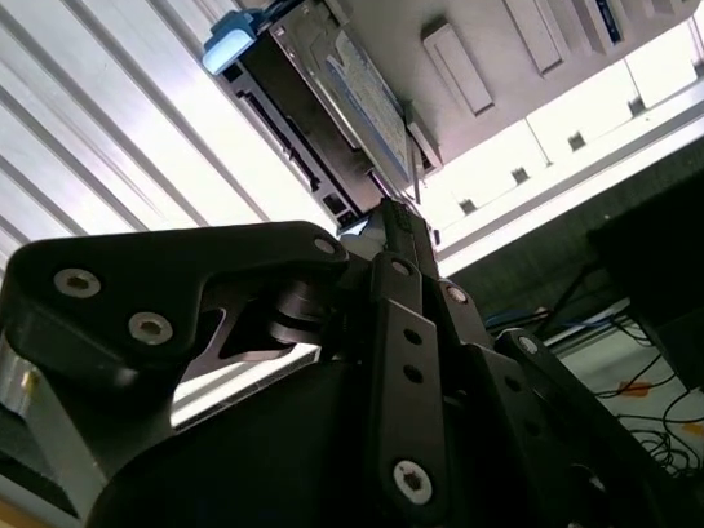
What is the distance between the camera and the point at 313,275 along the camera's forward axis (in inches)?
4.30

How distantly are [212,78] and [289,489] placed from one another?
0.298 meters

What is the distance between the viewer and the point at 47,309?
72 millimetres

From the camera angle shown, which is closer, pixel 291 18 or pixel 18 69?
pixel 291 18

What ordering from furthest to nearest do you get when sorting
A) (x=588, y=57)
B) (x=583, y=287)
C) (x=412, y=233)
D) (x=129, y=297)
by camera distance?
(x=583, y=287) > (x=588, y=57) > (x=412, y=233) > (x=129, y=297)

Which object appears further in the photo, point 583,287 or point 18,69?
point 583,287

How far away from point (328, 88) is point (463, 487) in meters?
0.140

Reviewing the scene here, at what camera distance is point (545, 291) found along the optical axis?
135.4 cm

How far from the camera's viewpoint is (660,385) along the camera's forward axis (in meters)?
1.337

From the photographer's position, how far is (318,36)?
0.660ft

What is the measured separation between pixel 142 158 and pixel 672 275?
1.071 metres

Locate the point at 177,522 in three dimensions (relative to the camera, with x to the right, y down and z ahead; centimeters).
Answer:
(-1.9, 2.8, 5.5)

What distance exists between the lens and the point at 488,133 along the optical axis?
31.4 cm

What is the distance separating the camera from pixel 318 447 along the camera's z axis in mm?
71

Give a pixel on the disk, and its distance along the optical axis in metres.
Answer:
[337, 97], 0.180 metres

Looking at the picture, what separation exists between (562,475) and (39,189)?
1.253ft

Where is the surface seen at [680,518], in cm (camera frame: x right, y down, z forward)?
(4.9, 3.8, 7.4)

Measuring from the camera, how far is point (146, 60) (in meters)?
0.307
